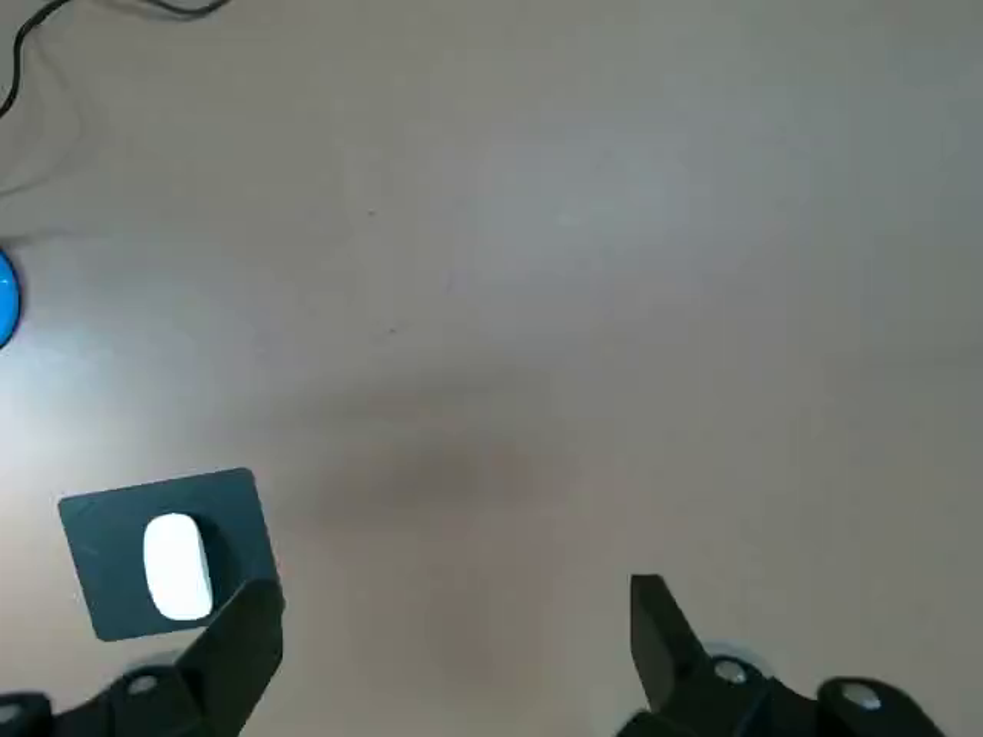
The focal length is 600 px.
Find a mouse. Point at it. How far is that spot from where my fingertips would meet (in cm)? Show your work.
Where the fingertips would meet: pixel (460, 579), depth ≈ 15.6 cm
Mouse: pixel (174, 565), depth ≈ 58.8 cm
Forward = object depth - fingertip depth = 58.8 - 15.6 = 43.2 cm
Right of the fingertips ≈ -30.9 cm
Down from the fingertips ≈ 13.9 cm
Distance = √(forward² + right² + down²) = √(43.2² + (-30.9)² + 13.9²) = 54.9 cm
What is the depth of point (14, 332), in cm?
58.3
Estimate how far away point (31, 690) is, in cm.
64.1
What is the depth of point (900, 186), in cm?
54.9
